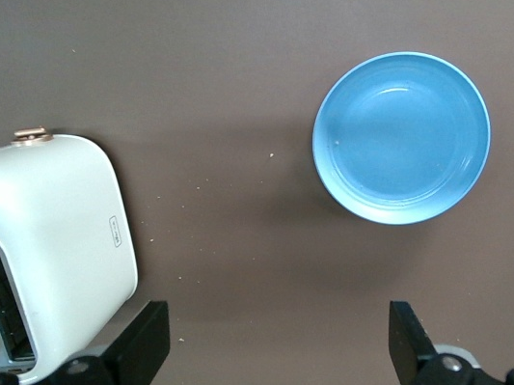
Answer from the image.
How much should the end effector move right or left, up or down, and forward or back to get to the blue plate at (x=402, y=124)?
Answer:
right by 4.9 inches, then up by 3.4 inches, then forward by 11.0 inches
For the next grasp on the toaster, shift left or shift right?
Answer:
left
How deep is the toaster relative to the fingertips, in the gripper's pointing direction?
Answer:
7.4 inches
